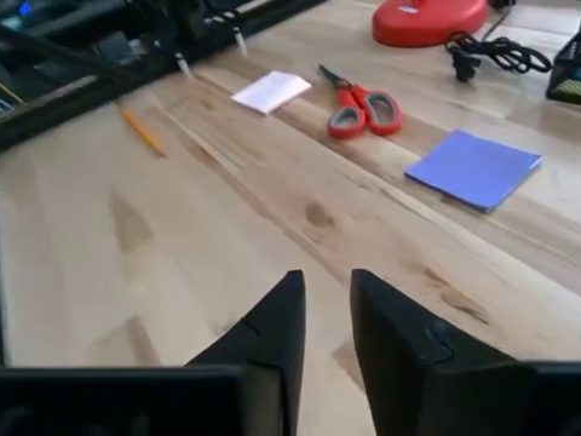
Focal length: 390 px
shallower of the spot at pixel (190,257) and the spot at pixel (237,50):
spot at pixel (190,257)
range offset the spot at pixel (285,47) behind the spot at pixel (427,128) (centimetres):
23
the spot at pixel (462,33) depth (from camera) (centimetres):
49
the spot at pixel (76,66) vs the spot at pixel (466,104) nearer:
spot at pixel (466,104)
true distance the spot at pixel (466,104) to the spot at pixel (237,50) (centimetres):
40
